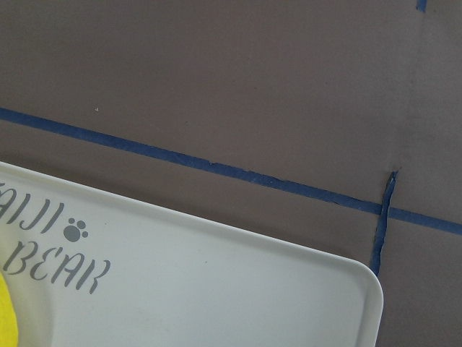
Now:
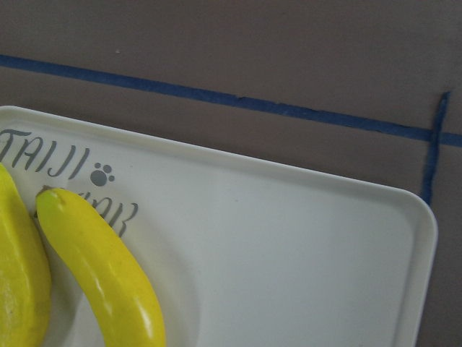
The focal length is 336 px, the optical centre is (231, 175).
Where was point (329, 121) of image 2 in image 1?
[293, 190]
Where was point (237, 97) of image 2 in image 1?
[210, 162]
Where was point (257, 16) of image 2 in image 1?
[234, 88]
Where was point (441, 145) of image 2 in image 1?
[389, 219]
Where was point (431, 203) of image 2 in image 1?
[379, 271]
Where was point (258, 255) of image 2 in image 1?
[221, 314]
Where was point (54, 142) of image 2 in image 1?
[28, 194]
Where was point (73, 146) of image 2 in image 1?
[47, 200]
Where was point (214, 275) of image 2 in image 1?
[179, 332]
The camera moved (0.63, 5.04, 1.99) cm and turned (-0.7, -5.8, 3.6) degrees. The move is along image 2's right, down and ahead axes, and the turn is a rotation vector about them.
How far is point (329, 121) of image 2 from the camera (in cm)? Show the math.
In image 1: (293, 190)
Lens distortion: small
With the camera's turn undone = (293, 190) rotated by (0.7, 5.8, -3.6) degrees = (330, 181)
Shift in y = 181 - 121 = 60 px
Pixels from centre = 181 - 175 = 6 px
Depth = (focal length × move down - pixels from centre × move ahead) / shift = (336 × 5.04 - 6 × 1.99) / 60 = (1693.44 - 11.94) / 60 = 1681.5 / 60 = 28.0 cm
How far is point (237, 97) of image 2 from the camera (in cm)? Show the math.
In image 1: (210, 162)
Lens distortion: small
With the camera's turn undone = (210, 162) rotated by (0.7, 5.8, -3.6) degrees = (243, 158)
Shift in y = 158 - 97 = 61 px
Pixels from centre = 158 - 175 = -17 px
Depth = (focal length × move down - pixels from centre × move ahead) / shift = (336 × 5.04 - (-17) × 1.99) / 61 = (1693.44 - (-33.83)) / 61 = 1727.27 / 61 = 28.3 cm
